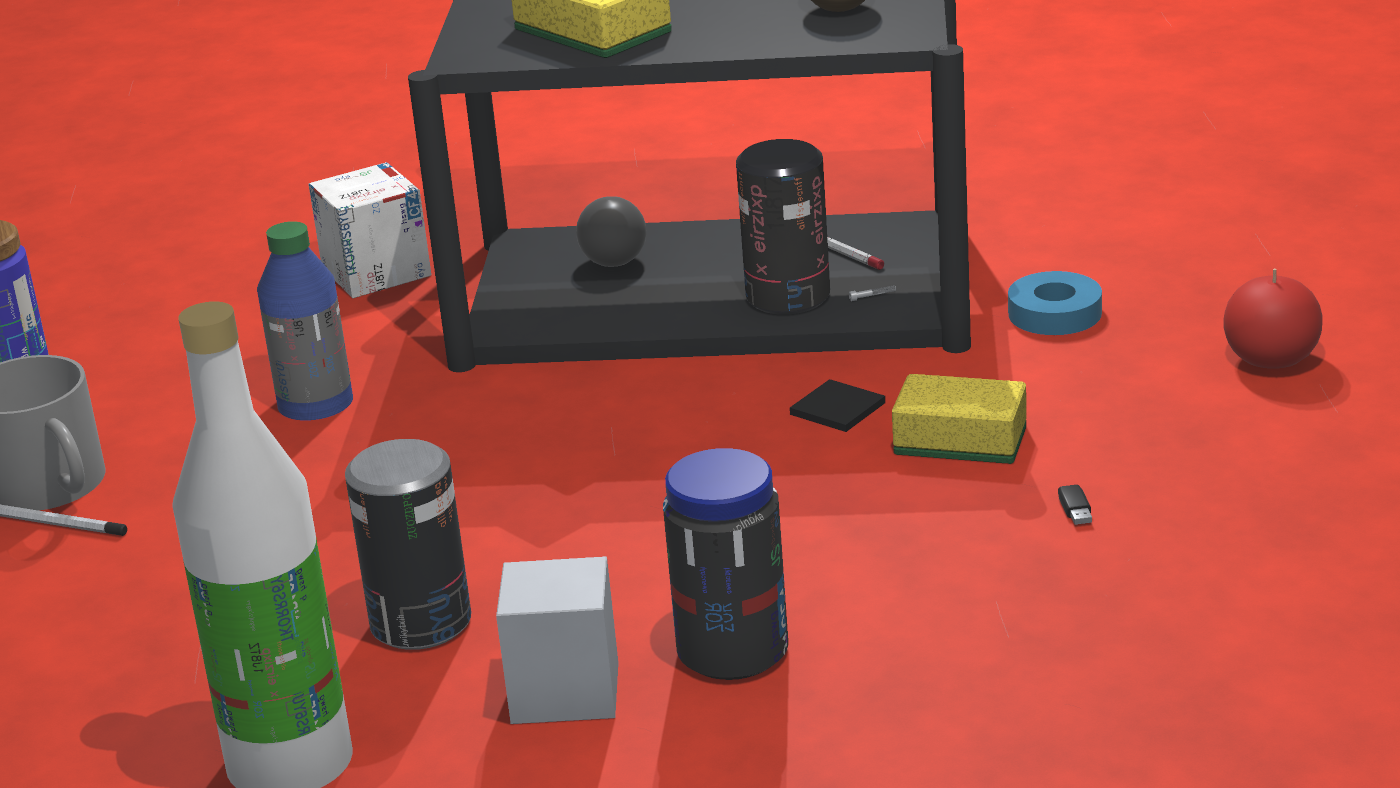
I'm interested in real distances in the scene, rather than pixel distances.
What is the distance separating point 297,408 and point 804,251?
0.40 m

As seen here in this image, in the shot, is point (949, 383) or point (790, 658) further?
point (949, 383)

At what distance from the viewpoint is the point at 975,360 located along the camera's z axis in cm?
191.2

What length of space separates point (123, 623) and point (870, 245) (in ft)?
2.29

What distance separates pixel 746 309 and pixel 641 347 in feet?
0.30

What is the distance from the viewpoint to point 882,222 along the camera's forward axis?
2.10m

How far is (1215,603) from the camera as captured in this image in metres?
1.61

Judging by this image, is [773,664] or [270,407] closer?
[773,664]

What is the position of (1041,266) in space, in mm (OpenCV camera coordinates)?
(273, -102, 2042)

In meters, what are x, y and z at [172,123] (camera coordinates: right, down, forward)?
(-0.507, -0.260, 2.451)

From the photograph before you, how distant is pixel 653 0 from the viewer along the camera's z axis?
73.55 inches

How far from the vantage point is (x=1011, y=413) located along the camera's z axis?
5.784ft

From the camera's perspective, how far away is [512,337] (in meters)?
1.97

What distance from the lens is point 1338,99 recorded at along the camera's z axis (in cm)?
229.2

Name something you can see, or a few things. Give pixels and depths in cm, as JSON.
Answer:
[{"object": "mug", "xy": [48, 434], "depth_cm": 179.6}, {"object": "bottle", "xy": [255, 578], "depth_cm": 142.9}]

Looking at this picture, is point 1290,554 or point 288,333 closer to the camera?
point 1290,554

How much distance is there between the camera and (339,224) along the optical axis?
6.740 feet

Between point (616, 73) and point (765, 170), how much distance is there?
0.14m
